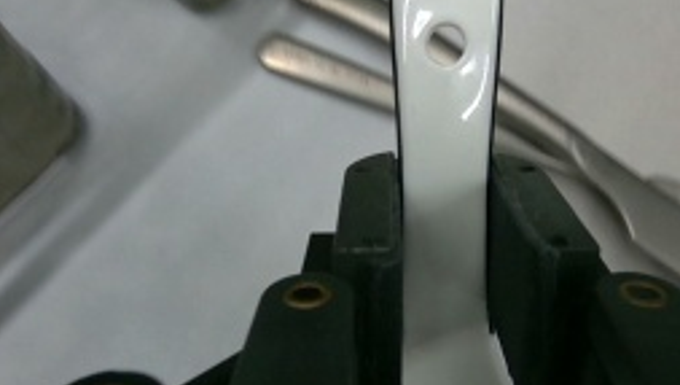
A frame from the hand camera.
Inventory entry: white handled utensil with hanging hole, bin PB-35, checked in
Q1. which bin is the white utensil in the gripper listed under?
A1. PB-35

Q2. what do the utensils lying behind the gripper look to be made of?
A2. Metal, probably steel

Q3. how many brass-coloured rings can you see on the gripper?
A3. Two

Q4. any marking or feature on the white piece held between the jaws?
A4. It has a round hole near the top and a glossy surface with bright reflections.

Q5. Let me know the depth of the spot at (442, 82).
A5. It's about 8.6 centimeters away.

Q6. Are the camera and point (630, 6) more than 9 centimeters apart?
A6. yes

